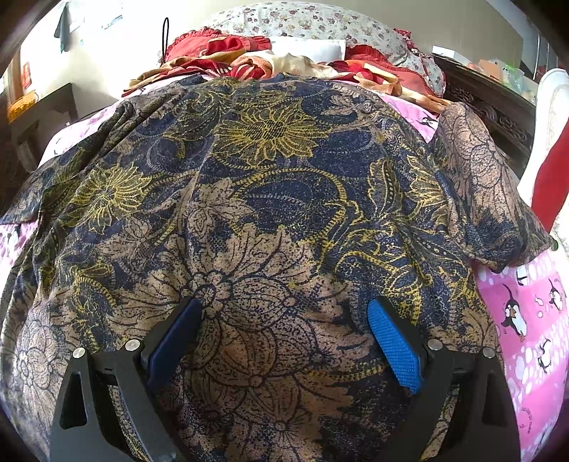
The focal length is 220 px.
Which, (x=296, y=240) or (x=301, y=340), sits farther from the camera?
(x=296, y=240)

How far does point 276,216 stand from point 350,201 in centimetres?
5.2

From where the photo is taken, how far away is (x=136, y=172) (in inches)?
6.39

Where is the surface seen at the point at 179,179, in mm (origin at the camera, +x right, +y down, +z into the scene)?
(-87, -49, 162)

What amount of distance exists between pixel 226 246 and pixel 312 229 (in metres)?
0.052

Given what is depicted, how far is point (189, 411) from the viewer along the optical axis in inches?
2.64

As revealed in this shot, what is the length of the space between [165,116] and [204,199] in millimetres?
144

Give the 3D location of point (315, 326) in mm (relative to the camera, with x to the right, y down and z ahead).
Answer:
(15, 41, 96)

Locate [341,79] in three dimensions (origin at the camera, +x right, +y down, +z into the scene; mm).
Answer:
(109, -306, 329)

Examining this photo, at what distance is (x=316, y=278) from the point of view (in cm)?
11.2

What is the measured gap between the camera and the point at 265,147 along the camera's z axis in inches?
6.69

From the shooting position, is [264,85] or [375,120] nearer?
[375,120]

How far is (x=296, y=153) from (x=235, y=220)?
0.076 metres

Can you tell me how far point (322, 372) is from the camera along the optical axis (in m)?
0.083

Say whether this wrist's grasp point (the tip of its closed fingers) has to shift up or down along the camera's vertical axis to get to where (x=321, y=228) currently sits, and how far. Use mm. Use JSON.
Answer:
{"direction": "up", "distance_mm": 43}

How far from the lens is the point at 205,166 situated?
0.527 ft

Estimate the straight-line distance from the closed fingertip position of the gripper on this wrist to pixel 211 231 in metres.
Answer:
0.062

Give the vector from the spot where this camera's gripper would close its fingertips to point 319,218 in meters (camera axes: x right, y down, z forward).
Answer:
(0.021, -0.049, 0.008)

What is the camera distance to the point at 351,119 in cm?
18.1

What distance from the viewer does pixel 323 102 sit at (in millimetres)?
192

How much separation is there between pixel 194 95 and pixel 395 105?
27.0 cm

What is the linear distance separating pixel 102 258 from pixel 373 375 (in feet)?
0.587

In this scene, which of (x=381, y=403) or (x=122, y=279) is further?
(x=122, y=279)

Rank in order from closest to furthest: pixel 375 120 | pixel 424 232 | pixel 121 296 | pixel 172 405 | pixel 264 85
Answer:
pixel 172 405 → pixel 121 296 → pixel 424 232 → pixel 375 120 → pixel 264 85

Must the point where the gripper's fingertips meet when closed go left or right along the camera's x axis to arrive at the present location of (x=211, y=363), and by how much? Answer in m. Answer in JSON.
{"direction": "left", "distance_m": 0.035}

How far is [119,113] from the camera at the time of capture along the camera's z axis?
0.633ft

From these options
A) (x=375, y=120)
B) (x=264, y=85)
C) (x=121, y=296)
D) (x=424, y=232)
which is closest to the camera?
(x=121, y=296)
